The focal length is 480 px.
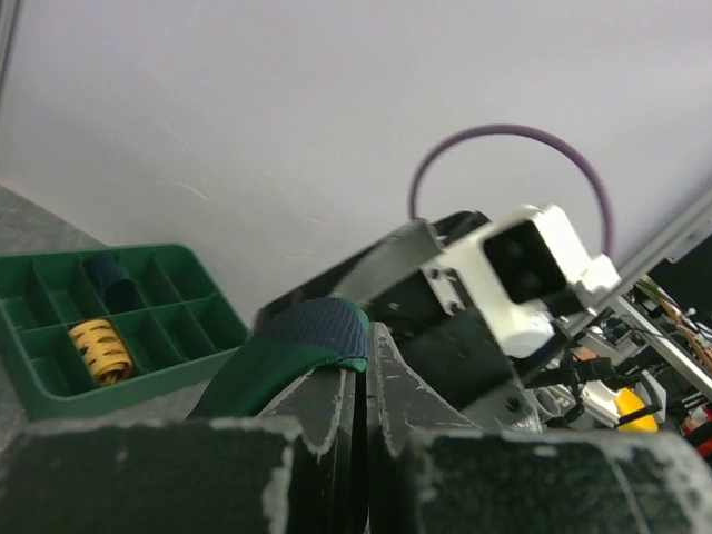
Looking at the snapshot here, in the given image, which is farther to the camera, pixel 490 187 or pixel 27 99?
pixel 27 99

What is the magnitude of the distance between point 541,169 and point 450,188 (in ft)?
0.460

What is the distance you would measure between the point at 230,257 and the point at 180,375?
26.3 centimetres

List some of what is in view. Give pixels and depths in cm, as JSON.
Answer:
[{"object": "green tray", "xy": [22, 334], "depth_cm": 58.8}]

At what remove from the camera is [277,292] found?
2.975 ft

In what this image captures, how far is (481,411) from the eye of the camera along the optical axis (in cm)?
23.3

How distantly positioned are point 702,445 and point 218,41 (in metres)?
3.649

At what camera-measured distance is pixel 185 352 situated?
0.768 meters

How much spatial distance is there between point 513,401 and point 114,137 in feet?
2.628

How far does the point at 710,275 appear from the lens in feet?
2.777

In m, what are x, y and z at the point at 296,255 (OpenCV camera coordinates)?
(-0.106, -0.021, 0.864)

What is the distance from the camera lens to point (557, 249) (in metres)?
0.235

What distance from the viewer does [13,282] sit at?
26.04 inches

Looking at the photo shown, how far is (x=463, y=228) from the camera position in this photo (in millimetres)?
319

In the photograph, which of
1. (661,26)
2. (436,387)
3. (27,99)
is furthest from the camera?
(27,99)

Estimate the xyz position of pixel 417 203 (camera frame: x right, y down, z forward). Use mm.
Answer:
(101, -104, 784)

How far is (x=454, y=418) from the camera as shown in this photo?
79 millimetres

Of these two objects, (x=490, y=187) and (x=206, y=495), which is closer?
(x=206, y=495)
